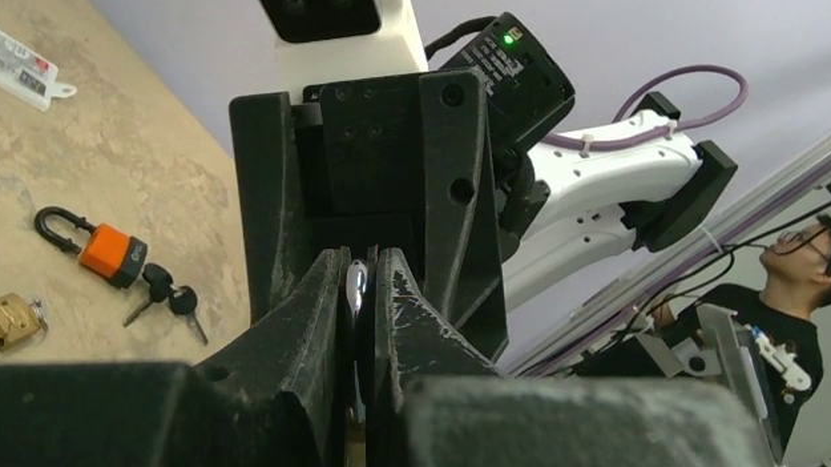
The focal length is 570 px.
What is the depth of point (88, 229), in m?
0.453
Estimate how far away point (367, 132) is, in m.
0.211
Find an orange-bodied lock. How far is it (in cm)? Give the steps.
Pixel: (115, 252)
Edges: (35, 217), (141, 269)
Apparent size = sqrt((141 - 35)^2 + (269 - 217)^2) = 118 px
True size ≈ 8.6 cm
Distance = focal length * true size / apparent size = 570 * 8.6 / 118 = 41.5 cm
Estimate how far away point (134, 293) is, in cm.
46.1
